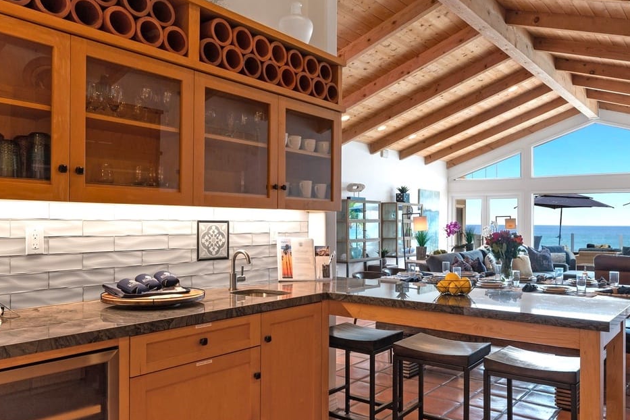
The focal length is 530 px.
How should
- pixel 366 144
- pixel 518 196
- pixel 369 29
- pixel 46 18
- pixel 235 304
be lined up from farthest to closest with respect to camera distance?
pixel 518 196
pixel 366 144
pixel 369 29
pixel 235 304
pixel 46 18

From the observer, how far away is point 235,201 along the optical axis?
2.67 meters

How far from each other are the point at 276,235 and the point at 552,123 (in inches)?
390

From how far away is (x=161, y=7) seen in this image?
95.7 inches

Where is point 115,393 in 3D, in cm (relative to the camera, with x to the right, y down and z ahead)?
(-67, 63, 181)

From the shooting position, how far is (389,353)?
4737mm

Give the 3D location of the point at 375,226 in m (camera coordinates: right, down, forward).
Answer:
(1.14, 0.32, 9.92)

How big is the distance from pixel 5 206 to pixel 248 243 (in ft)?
4.36

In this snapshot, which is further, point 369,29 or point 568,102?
point 568,102

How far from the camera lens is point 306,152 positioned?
3.13m

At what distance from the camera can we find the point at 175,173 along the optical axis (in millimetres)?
2402

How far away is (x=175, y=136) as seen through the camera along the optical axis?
2.40 meters

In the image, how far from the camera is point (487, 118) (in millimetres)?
10106

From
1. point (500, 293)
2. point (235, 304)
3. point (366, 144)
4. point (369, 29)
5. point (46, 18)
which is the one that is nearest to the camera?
point (46, 18)

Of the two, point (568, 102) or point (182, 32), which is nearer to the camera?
point (182, 32)

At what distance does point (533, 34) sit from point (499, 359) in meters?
5.85

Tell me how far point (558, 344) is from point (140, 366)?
62.1 inches

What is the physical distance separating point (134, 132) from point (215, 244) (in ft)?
2.97

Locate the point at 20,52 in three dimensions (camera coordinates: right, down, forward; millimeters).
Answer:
(-1026, -548, 1932)

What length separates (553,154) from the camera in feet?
38.0

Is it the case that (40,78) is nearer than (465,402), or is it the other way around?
(40,78)

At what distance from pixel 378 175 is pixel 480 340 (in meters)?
5.99

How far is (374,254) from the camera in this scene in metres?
9.81
